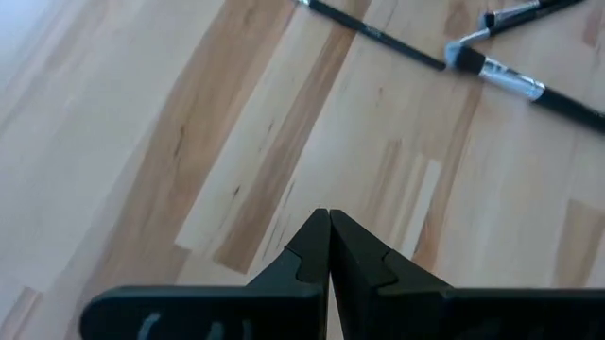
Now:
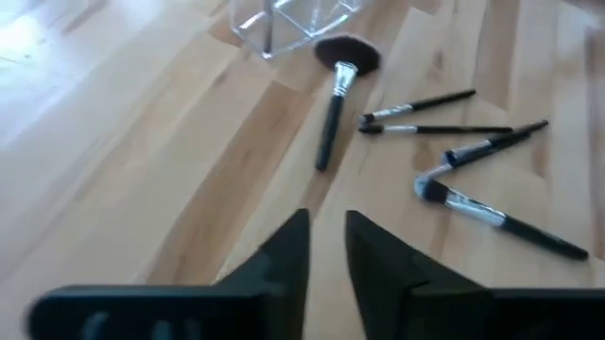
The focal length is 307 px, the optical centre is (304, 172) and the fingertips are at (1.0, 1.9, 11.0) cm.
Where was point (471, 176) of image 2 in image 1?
[511, 43]
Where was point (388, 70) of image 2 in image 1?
out of view
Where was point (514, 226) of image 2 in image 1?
[553, 100]
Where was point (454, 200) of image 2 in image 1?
[489, 71]
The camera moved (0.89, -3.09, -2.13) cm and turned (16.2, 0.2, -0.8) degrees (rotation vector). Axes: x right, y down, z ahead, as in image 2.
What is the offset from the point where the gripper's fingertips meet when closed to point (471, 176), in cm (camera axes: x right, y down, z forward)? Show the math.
In image 1: (511, 43)
Lens distortion: small
Corrected for the turn = (511, 43) rotated by (-16.2, -0.2, 0.8) degrees = (496, 139)
Disparity in y = 139 - 176 = -37 px
Pixels from centre = 139 - 172 = -33 px
Depth = (focal length * move down - pixels from centre * move ahead) / disparity = (307 * (-3.09) - (-33) * (-2.13)) / (-37) = (-948.63 - 70.29) / (-37) = -1018.92 / (-37) = 27.5 cm
Right of the camera = (x - centre x) * depth / focal length = (471 - 304) * 27.5 / 307 = 15.0 cm
Down from the camera = (y - centre y) * depth / focal length = (176 - 172) * 27.5 / 307 = 0.4 cm
From the fingertips = (right, down, depth) - fingertips = (15.0, 0.4, 27.5) - (1.0, 1.9, 11.0) = (14.0, -1.5, 16.5) cm
Between the fingers? no
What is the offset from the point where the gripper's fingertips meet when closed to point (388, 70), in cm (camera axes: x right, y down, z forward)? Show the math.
In image 1: out of view, so can't triangulate
Depth ~ 31.1 cm
Right of the camera = (x - centre x) * depth / focal length = (388 - 304) * 31.1 / 307 = 8.5 cm
Down from the camera = (y - centre y) * depth / focal length = (70 - 172) * 31.1 / 307 = -10.3 cm
From the fingertips = (right, down, depth) - fingertips = (8.5, -10.3, 31.1) - (1.0, 1.9, 11.0) = (7.5, -12.2, 20.1) cm
Between the fingers? no
